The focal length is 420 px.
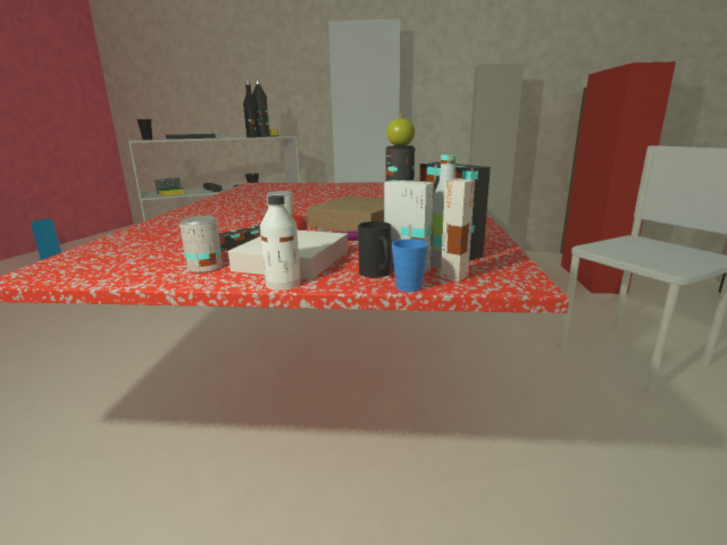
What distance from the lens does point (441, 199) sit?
2.809 feet

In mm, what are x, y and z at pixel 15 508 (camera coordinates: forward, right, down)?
(1134, -935, 633)

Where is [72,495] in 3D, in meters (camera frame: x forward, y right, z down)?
(1.169, -0.807, 0.618)

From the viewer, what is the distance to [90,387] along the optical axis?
5.429ft

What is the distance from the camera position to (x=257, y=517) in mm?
1095

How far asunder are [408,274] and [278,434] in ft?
2.94

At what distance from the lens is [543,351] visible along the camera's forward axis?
1857 millimetres

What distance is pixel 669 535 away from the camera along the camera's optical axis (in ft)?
3.37

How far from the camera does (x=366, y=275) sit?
2.791 feet

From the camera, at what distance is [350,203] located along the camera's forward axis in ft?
4.27

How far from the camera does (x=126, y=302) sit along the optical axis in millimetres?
813

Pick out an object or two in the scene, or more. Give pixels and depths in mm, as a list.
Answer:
- can (201, 244): 870 mm
- bottle (280, 246): 765 mm
- box (457, 228): 788 mm
- cup (409, 263): 749 mm

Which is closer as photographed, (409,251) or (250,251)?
(409,251)

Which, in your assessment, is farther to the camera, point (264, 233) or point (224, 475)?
point (224, 475)

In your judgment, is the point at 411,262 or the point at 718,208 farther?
the point at 718,208

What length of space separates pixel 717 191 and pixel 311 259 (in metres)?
1.65

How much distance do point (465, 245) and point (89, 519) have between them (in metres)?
1.18

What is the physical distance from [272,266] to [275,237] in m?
0.06
